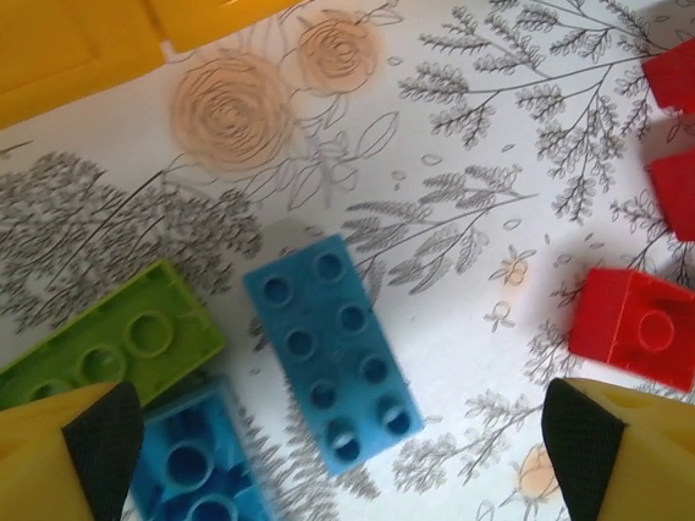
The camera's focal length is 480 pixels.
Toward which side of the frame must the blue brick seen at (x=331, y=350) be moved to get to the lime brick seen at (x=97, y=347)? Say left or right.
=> Left
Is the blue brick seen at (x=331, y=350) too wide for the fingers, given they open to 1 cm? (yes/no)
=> Yes
